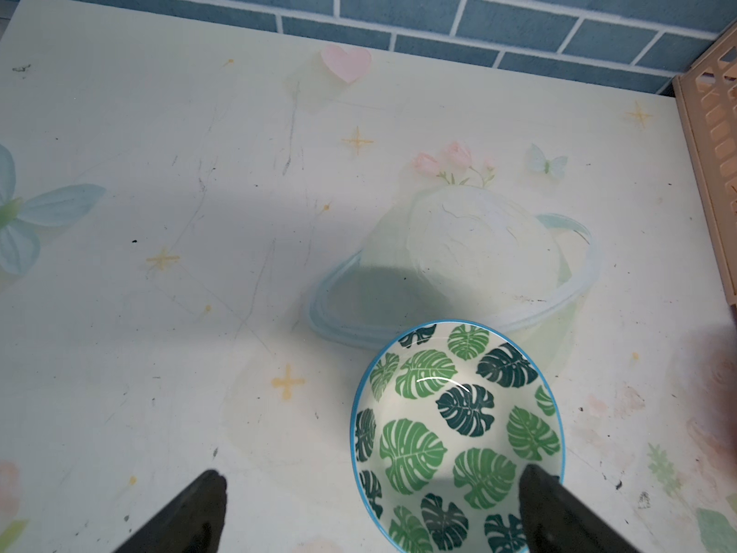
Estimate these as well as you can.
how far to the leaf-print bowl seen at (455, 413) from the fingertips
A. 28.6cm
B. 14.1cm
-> B. 14.1cm
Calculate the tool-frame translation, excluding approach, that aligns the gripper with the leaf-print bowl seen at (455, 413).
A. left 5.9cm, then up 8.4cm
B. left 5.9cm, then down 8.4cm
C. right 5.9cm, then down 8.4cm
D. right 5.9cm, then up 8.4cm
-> C. right 5.9cm, then down 8.4cm
